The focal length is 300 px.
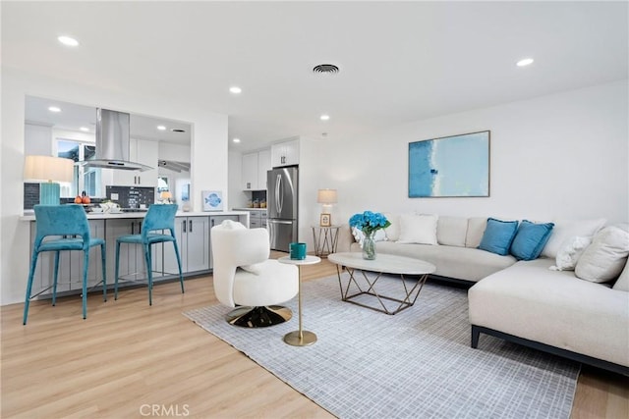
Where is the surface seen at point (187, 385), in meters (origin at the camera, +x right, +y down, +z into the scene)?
(-0.72, 0.99, 1.72)

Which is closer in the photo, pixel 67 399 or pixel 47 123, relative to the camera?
pixel 67 399

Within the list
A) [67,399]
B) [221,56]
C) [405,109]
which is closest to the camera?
[67,399]

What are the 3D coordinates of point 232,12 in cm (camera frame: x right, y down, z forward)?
(-57, -136, 210)

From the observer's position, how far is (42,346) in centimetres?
215

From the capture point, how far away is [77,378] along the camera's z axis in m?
1.77

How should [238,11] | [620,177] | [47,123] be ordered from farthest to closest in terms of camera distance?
[47,123] > [620,177] > [238,11]

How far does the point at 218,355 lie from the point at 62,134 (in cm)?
592

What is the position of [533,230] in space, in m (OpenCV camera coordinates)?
(2.37, 0.22, 3.30)

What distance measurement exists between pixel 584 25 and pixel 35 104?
6235 mm

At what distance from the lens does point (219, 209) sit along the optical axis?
444cm

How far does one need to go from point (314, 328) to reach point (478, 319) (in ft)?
4.02

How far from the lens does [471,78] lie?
10.5 ft

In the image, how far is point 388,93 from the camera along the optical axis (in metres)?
3.65

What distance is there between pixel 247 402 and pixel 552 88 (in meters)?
4.29

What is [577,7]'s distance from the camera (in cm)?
201

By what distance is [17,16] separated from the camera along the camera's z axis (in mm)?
2170

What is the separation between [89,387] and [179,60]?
261 centimetres

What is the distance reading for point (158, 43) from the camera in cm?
250

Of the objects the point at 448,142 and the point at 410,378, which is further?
the point at 448,142

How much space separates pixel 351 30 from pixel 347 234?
9.39ft

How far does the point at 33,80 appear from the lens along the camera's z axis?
3152mm

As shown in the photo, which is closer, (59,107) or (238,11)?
(238,11)
